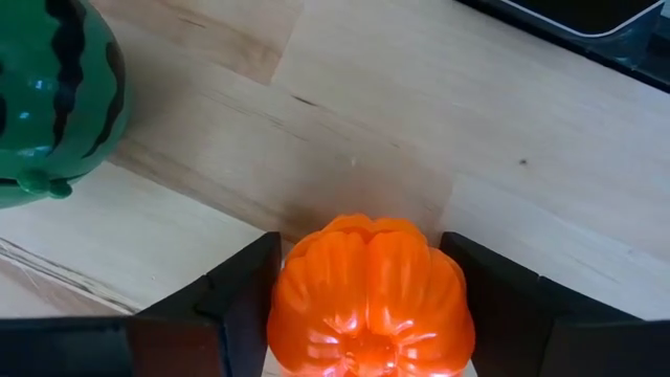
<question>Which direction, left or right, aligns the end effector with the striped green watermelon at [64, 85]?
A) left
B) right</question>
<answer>A) left</answer>
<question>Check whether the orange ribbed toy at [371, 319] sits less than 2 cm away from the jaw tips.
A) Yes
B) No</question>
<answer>B) No</answer>
